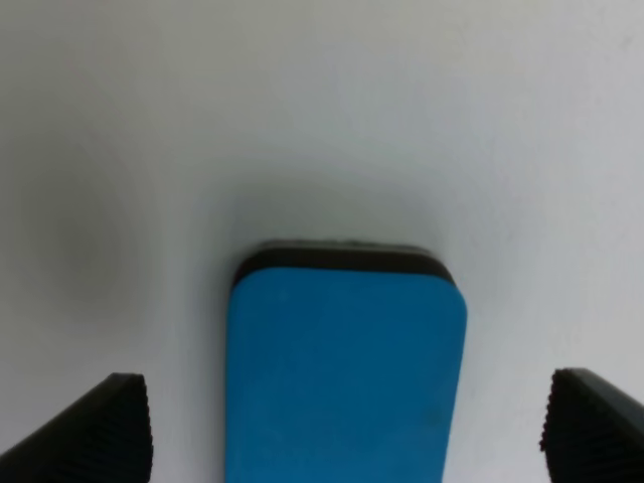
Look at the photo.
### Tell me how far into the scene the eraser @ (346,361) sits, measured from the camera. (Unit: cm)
12.2 cm

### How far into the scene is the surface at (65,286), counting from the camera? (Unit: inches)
4.9 in

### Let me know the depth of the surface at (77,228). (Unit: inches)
4.8 in

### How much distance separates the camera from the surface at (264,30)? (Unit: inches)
4.3 in

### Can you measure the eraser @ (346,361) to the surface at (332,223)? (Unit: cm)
2.8 cm

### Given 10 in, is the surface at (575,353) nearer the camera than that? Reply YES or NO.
YES

